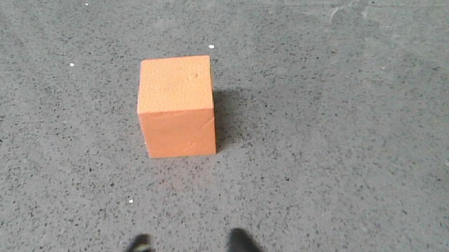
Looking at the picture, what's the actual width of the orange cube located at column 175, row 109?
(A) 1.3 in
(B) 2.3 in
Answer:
(B)
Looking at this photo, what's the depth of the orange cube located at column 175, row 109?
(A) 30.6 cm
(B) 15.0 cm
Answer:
(A)
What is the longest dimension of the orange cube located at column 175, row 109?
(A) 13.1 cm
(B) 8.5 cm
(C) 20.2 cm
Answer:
(B)
